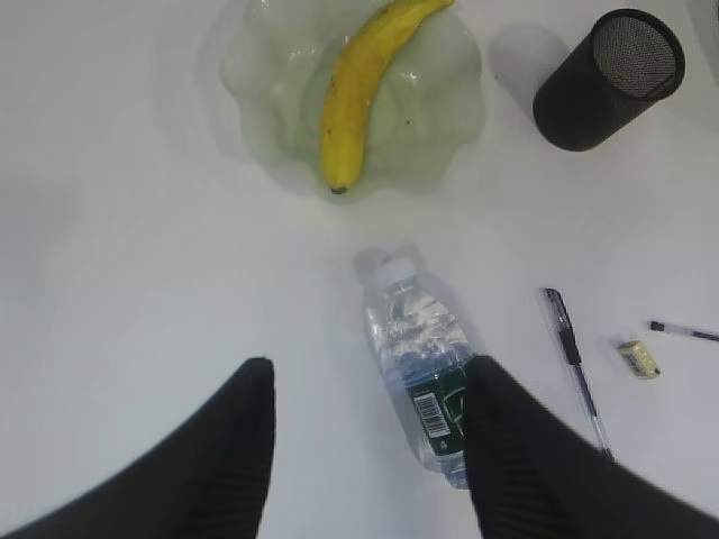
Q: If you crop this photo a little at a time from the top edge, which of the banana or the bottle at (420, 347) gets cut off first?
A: The banana.
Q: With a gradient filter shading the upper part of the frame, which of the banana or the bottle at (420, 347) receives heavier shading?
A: The banana.
